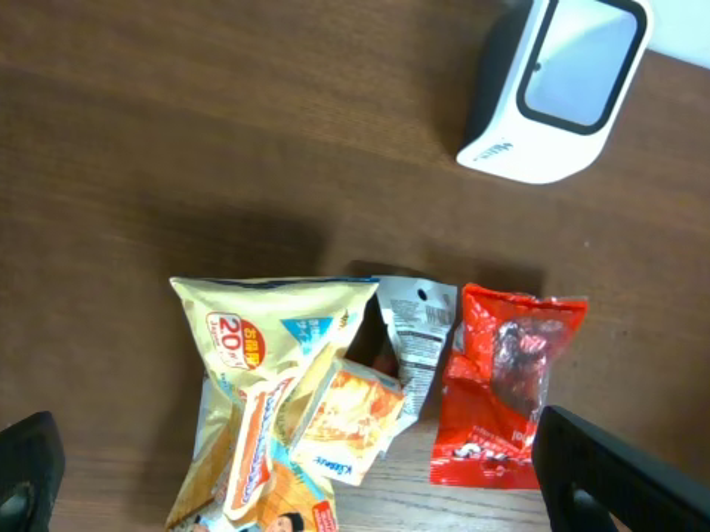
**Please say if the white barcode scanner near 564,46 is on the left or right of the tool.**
right

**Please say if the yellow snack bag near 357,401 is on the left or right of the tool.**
right

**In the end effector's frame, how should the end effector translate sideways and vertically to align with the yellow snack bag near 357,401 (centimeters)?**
right: 3.6; down: 14.0

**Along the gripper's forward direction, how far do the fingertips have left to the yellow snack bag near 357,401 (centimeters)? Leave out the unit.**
16.7

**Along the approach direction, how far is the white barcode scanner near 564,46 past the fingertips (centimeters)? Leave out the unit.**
27.6

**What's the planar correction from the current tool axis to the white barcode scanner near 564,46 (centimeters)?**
right: 17.4; up: 6.5

